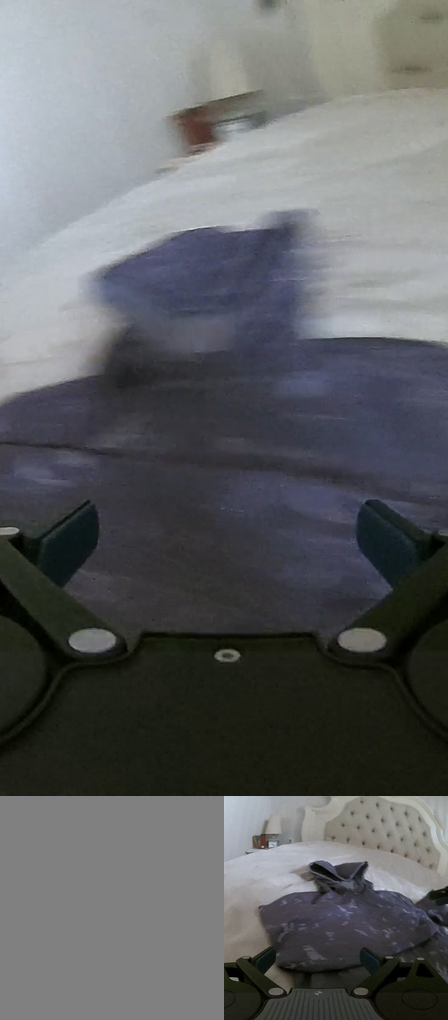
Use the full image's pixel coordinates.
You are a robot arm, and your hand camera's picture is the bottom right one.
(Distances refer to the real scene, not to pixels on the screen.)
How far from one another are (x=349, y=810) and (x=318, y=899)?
1.375 meters

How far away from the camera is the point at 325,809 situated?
1.299m

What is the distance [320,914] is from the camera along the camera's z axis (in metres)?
0.280

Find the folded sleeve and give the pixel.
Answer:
(446, 916)

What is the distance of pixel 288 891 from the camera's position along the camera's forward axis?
0.340 metres

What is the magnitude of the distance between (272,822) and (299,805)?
1.224ft

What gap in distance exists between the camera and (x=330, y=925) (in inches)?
9.93

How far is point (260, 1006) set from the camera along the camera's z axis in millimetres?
44

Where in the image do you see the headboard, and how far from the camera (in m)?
(388, 825), 1.246 m

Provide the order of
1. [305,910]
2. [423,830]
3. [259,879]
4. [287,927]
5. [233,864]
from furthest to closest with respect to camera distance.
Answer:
[423,830], [233,864], [259,879], [305,910], [287,927]

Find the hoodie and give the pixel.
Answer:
(338, 922)

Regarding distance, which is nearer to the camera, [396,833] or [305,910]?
[305,910]

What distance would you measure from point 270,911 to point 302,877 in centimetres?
23.6

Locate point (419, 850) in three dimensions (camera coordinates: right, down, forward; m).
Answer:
(0.900, -0.614, 1.270)

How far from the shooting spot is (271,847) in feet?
4.482

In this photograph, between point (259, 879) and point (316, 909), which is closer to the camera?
point (316, 909)

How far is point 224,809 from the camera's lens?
80.5cm

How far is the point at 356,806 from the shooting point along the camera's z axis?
1221 millimetres

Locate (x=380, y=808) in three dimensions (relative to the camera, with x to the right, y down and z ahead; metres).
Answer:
(0.486, -1.003, 1.183)

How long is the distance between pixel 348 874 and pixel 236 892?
360mm
